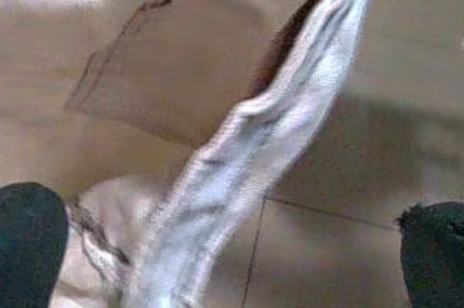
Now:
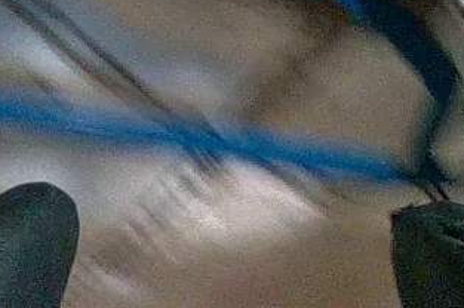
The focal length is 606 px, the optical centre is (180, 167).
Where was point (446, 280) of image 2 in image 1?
on the gripper
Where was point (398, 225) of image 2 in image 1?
on the gripper
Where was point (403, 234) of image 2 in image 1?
on the gripper
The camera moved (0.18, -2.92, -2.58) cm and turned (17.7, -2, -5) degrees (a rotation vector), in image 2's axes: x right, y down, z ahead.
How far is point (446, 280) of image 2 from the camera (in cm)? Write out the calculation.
Match in image 1: it moves with the camera, so can't triangulate
Depth ≈ 8.3 cm
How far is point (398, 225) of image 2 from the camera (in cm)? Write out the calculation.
Match in image 1: it moves with the camera, so can't triangulate
Depth ≈ 10.1 cm
